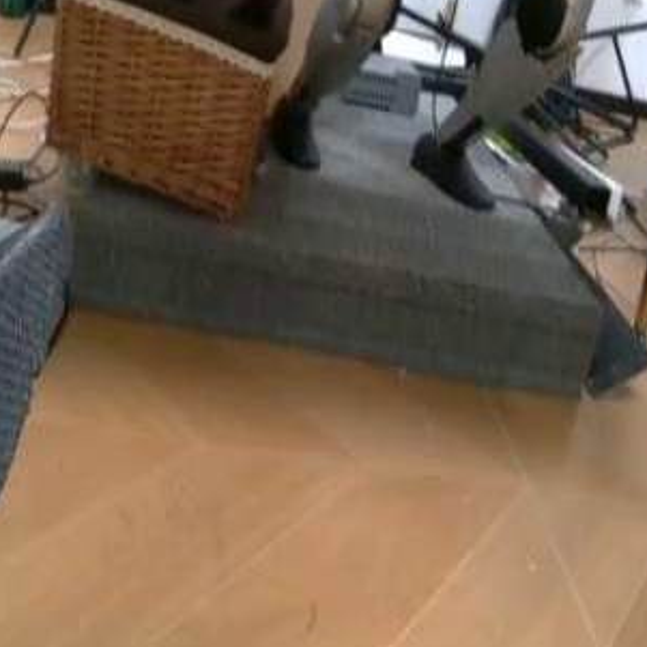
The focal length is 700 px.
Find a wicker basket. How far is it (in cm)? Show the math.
Pixel: (157, 102)
Opposite edges: (55, 63), (258, 144)
Span in the image = √((258 − 55)² + (144 − 63)²) = 219 px
Real span ≈ 29.3 cm
Depth = focal length × real span ÷ span in the image = 700 × 29.3 ÷ 219 = 93.7 cm
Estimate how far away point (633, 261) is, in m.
1.516
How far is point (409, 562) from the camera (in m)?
0.726
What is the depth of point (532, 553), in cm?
76.5
